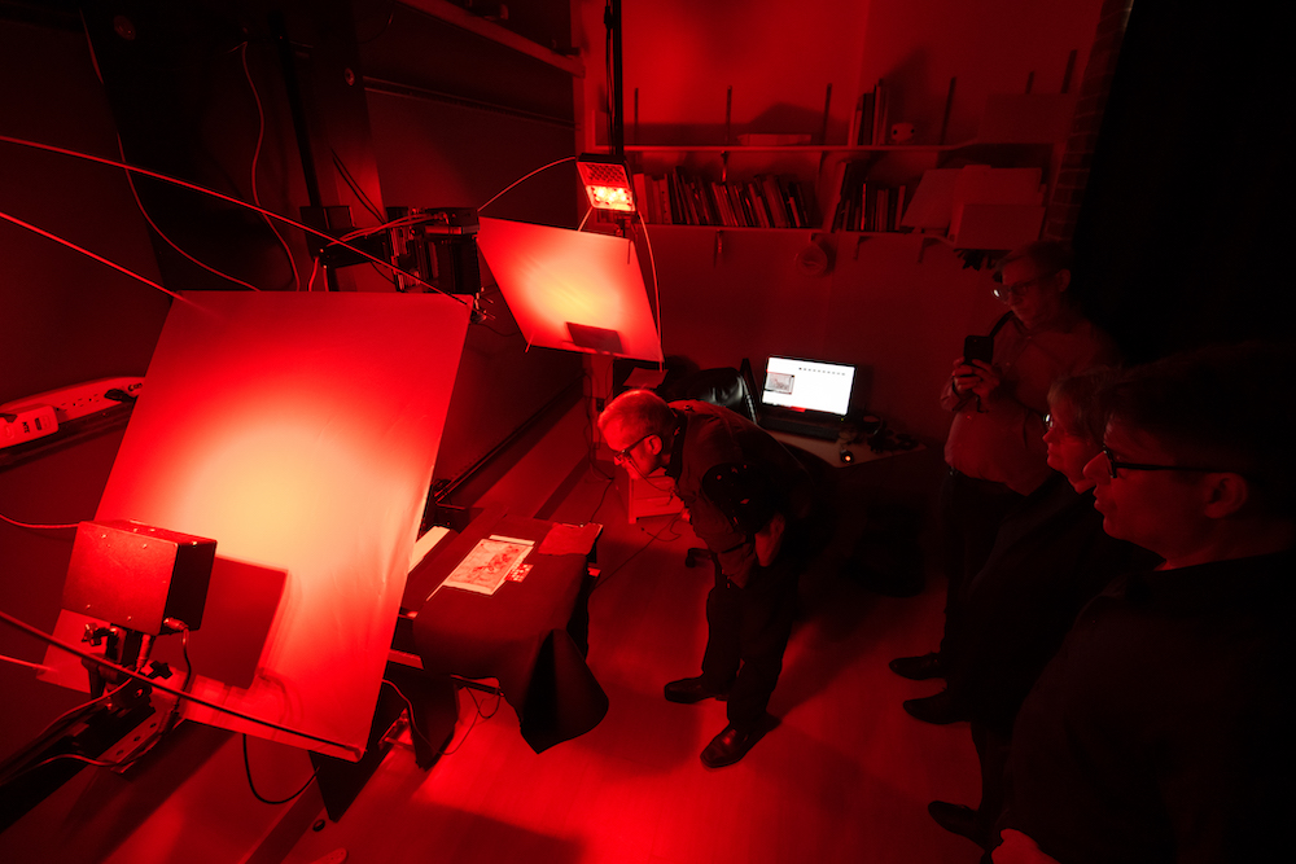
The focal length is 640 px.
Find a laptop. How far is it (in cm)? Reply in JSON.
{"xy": [806, 397], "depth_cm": 242.4}
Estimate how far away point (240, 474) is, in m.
0.86
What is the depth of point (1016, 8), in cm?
192.3
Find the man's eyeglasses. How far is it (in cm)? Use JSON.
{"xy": [1147, 468], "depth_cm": 82.6}
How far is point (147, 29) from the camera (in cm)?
107.2
